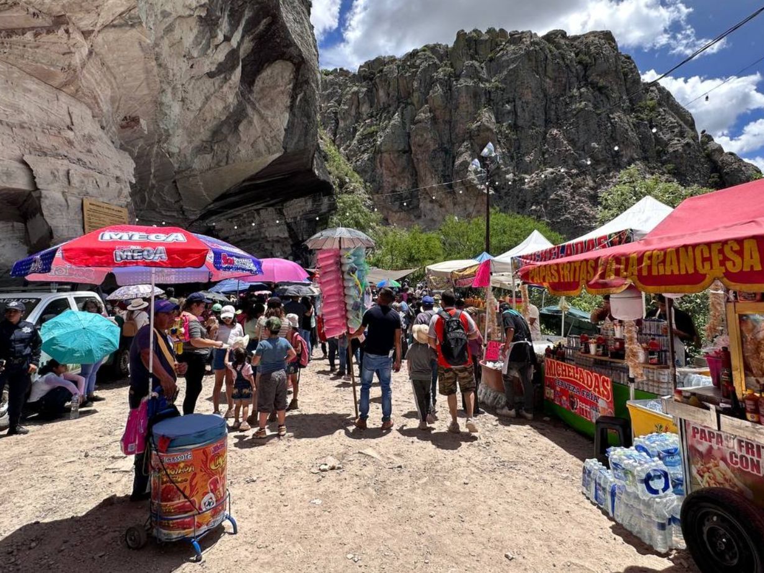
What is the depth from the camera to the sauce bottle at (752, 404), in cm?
283.0
